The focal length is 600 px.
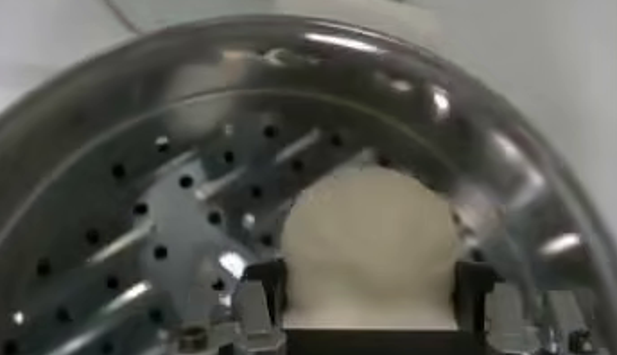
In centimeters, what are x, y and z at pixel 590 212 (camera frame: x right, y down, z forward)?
(12.1, 1.5, 25.0)

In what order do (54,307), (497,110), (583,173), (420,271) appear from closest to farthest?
(420,271), (497,110), (54,307), (583,173)

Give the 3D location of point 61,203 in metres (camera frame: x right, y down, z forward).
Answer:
(-0.116, 0.012, 0.287)

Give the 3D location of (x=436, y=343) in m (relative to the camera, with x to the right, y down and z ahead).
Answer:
(0.036, 0.046, 0.165)

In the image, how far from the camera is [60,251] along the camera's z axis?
28.7 centimetres

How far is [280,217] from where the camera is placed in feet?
0.99

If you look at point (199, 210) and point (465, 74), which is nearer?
point (465, 74)

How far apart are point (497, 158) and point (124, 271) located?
0.18 metres

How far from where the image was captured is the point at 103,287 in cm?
28.6

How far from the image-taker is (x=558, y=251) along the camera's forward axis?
0.26m

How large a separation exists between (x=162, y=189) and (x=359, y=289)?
0.424 ft

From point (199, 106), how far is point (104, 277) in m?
0.09

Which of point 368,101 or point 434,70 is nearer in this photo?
point 434,70

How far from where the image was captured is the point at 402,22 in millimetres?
281

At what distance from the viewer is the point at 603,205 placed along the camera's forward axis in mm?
497

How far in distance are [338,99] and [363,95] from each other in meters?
0.01

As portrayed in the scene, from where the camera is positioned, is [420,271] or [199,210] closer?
[420,271]

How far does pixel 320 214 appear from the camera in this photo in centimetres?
22.9

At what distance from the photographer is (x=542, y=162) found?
10.03 inches

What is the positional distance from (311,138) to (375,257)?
109 mm

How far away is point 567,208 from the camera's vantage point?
25.1 centimetres

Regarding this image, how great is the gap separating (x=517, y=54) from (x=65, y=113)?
0.41 meters

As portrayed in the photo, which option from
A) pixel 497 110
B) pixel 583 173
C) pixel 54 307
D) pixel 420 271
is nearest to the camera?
pixel 420 271
